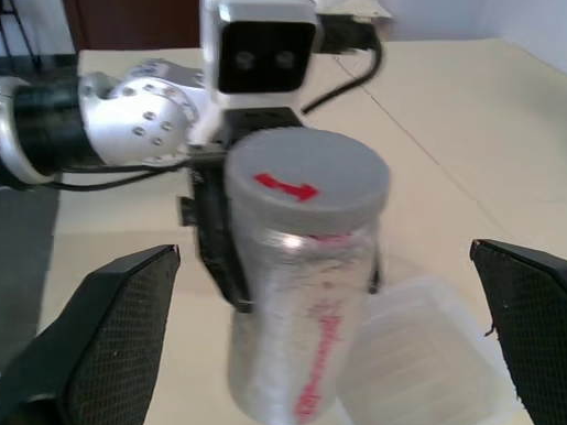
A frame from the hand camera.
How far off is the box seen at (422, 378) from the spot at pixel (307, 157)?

21.0 cm.

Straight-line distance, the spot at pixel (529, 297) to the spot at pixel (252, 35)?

13.6 cm.

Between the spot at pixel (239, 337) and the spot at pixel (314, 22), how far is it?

12.4 cm.

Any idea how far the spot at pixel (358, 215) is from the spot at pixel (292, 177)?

2.1 cm.

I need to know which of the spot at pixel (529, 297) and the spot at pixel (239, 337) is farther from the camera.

The spot at pixel (239, 337).

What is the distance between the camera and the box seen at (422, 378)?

27.6 cm.

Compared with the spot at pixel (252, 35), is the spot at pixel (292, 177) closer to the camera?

Yes.

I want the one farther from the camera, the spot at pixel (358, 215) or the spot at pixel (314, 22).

The spot at pixel (314, 22).

